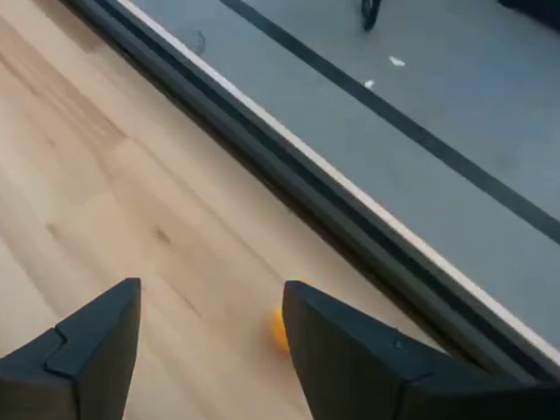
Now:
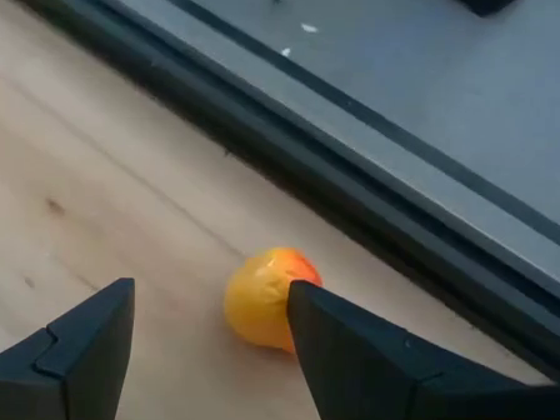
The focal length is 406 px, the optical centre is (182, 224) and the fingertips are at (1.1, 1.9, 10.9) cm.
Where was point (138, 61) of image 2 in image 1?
[227, 132]
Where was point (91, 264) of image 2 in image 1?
[184, 281]
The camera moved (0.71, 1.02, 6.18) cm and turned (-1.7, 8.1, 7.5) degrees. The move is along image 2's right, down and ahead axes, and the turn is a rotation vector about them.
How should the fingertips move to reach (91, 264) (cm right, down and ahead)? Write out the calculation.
Same point in image 1: (184, 281)
Lens distortion: small
Corrected for the turn = (184, 281) rotated by (1.7, -8.1, -7.5) degrees = (133, 272)
Disparity in x = 133 − 91 = 42 px
Pixels from centre = 133 − 182 = -49 px
Depth = (focal length × move right − pixels from centre × move ahead) ÷ disparity = (406 × 0.71 − (-49) × 6.18) ÷ 42 = (288.26 − (-302.82)) ÷ 42 = 591.08 ÷ 42 = 14.1 cm
Right of the camera = (x − centre x) × depth ÷ focal length = (91 − 182) × 14.1 ÷ 406 = -3.2 cm
Down from the camera = (y − centre y) × depth ÷ focal length = (264 − 224) × 14.1 ÷ 406 = 1.4 cm
Offset = (right, down, depth) − fingertips = (-3.2, 1.4, 14.1) − (1.1, 1.9, 10.9) = (-4.3, -0.5, 3.2) cm
Between the fingers? no
